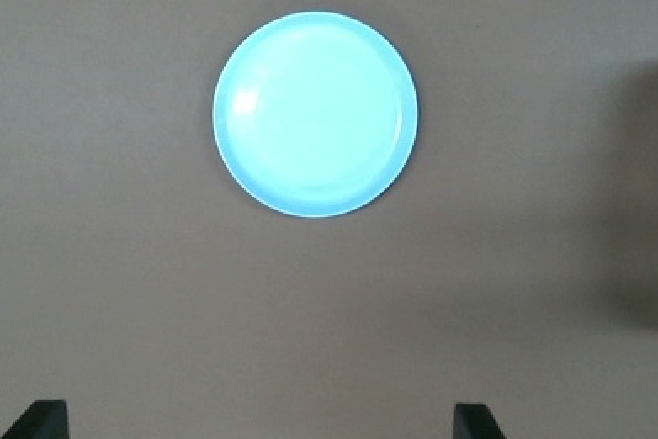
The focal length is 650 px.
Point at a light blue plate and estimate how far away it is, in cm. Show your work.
Location: (317, 110)
Edges: (315, 12), (315, 216)
Size in pixels = 216 - 12 = 204 px
Actual size ≈ 18.5 cm
Depth = focal length * actual size / size in pixels = 650 * 18.5 / 204 = 58.9 cm
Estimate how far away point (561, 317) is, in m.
0.618
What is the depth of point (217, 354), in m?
0.630
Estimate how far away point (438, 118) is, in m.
0.608
